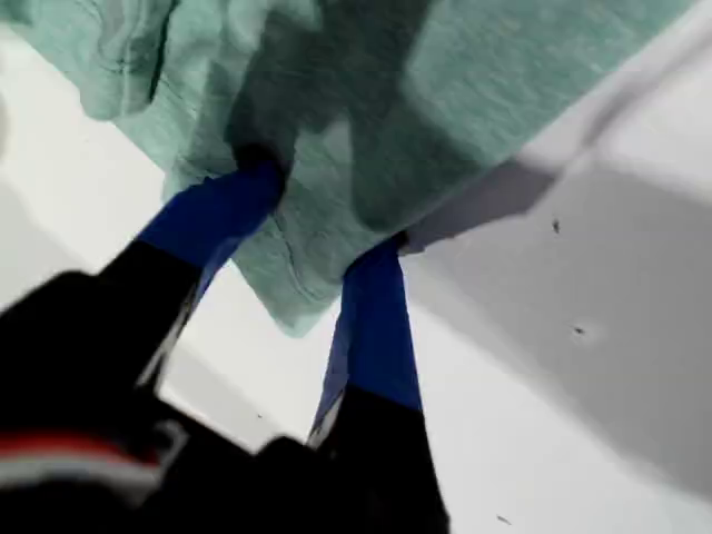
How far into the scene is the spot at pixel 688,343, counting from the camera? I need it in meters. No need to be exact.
0.11 meters
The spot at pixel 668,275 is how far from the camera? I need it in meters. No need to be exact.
0.10 meters
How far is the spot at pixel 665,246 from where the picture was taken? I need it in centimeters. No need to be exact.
10 centimeters
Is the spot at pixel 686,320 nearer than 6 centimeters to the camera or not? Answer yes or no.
no
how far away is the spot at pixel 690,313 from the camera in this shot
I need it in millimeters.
104 millimeters
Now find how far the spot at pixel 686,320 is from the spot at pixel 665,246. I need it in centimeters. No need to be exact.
2 centimeters
